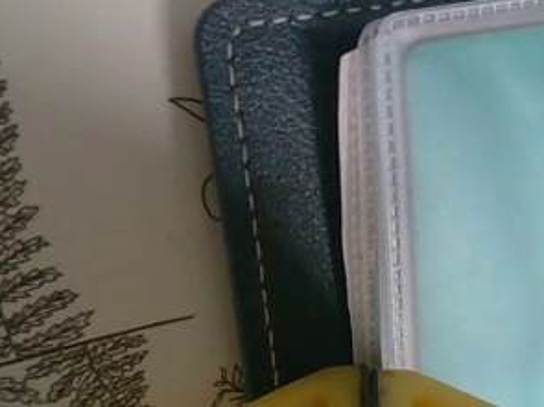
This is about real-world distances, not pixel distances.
distance point x=493, y=159 to point x=432, y=83: 15mm
viewer distance to point x=506, y=367: 104mm
camera range to point x=432, y=83: 86mm
point x=519, y=238 depth: 98mm
camera range to point x=203, y=328: 91mm
depth reading for point x=493, y=159: 93mm
